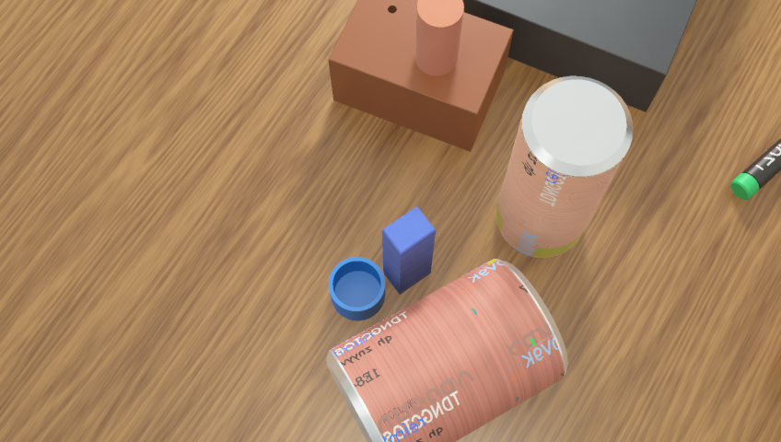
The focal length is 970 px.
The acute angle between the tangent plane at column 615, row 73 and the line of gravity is 0 degrees.
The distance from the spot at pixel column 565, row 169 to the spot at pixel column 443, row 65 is 12.6 cm.
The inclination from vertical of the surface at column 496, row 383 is 47 degrees.
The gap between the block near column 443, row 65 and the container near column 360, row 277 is 9.5 cm.
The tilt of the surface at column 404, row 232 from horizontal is 0 degrees.
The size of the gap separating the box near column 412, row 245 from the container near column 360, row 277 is 0.4 cm.
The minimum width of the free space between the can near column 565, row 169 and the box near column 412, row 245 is 4.8 cm.
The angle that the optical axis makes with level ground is 70 degrees.
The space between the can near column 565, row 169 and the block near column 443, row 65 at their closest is 3.3 cm.
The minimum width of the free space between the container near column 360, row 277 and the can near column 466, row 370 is 1.6 cm.
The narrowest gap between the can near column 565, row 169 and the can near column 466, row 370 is 2.3 cm.
